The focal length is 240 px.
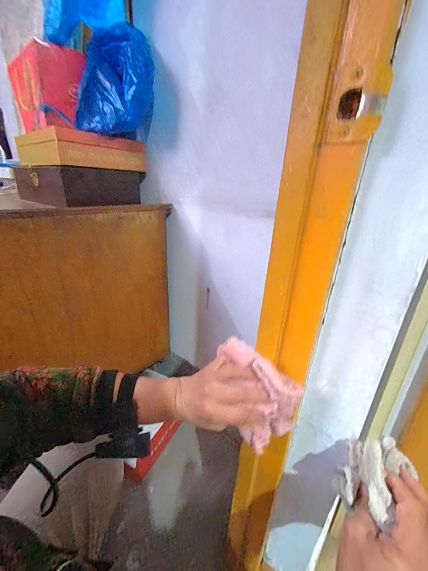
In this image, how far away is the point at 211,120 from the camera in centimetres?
66.4

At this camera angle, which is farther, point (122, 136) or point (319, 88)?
point (122, 136)

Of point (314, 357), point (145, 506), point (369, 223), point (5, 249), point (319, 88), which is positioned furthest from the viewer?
point (145, 506)

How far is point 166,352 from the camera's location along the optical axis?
36.80 inches

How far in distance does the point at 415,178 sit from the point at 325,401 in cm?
26.6

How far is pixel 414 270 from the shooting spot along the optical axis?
227 millimetres

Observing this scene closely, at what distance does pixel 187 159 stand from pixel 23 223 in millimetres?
466

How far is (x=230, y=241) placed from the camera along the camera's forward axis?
28.41 inches

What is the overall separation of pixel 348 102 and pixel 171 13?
0.66 meters

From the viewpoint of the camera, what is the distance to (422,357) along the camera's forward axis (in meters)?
0.45

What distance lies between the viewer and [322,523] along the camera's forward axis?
365 mm

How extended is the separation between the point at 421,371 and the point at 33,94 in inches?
46.71

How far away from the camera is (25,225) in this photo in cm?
50.7

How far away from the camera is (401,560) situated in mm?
205

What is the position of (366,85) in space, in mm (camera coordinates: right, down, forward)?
(124, -163, 199)

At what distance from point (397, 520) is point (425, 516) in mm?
25

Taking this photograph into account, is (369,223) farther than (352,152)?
Yes

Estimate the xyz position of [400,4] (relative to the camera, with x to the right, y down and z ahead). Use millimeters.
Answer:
(143, -215, 187)

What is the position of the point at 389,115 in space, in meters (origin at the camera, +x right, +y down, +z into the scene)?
(0.151, -0.146, 0.210)

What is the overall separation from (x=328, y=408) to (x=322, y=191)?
10.43 inches

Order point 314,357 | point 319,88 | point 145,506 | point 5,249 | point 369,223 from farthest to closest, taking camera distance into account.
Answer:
1. point 145,506
2. point 5,249
3. point 314,357
4. point 369,223
5. point 319,88

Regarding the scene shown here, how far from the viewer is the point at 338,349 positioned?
0.944ft

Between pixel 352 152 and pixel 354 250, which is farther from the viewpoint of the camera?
pixel 354 250
